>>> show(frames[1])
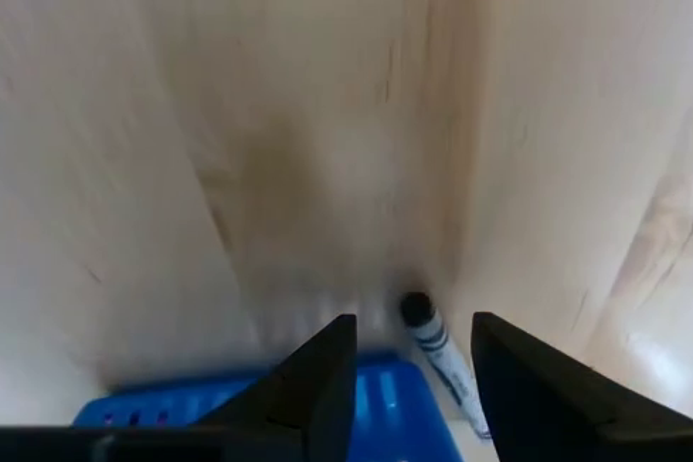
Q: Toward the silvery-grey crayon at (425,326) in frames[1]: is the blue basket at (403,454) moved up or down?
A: up
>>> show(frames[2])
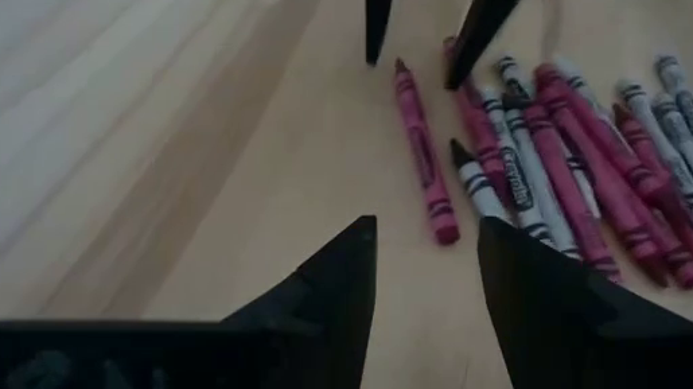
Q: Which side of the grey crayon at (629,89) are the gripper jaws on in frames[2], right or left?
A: left
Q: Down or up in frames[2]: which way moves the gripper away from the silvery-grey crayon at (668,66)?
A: down
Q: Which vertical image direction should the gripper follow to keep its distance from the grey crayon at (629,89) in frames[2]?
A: down
